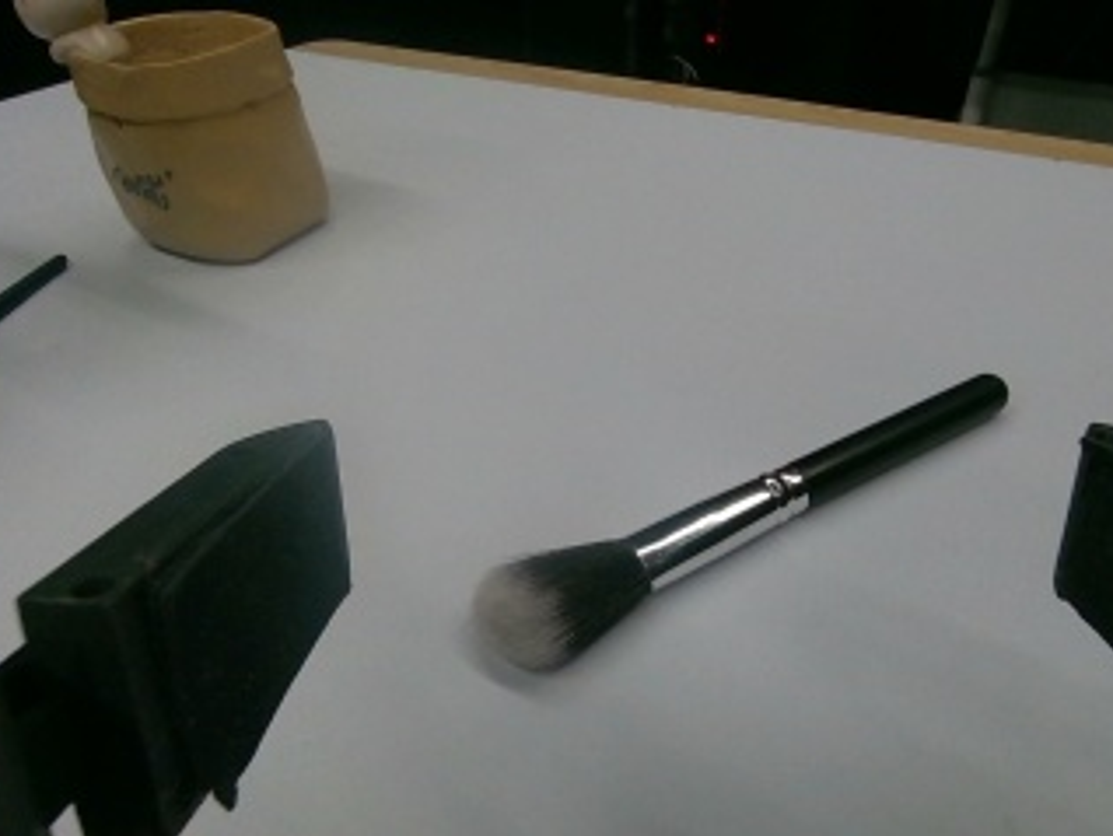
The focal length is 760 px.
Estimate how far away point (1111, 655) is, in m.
0.155
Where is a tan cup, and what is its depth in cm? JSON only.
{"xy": [208, 159], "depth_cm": 27.6}
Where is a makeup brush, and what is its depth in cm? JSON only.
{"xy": [558, 596], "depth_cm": 15.2}
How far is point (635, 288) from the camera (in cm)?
27.6
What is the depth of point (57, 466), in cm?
21.5
